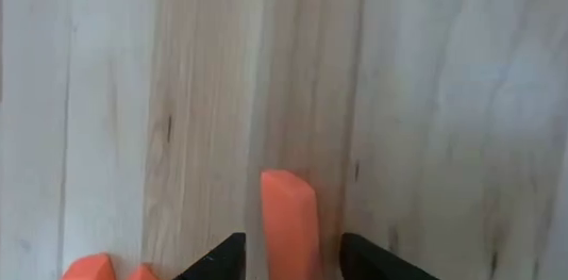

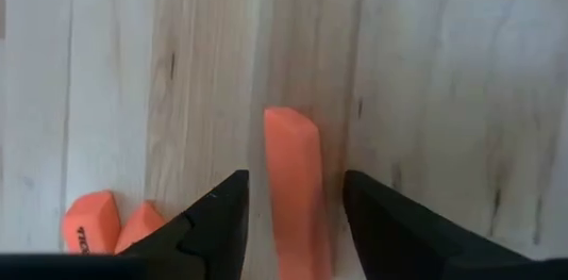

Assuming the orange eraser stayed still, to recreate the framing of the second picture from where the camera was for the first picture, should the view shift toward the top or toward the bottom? toward the bottom
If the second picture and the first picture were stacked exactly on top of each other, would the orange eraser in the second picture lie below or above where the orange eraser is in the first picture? above
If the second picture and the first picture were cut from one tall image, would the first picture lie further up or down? up
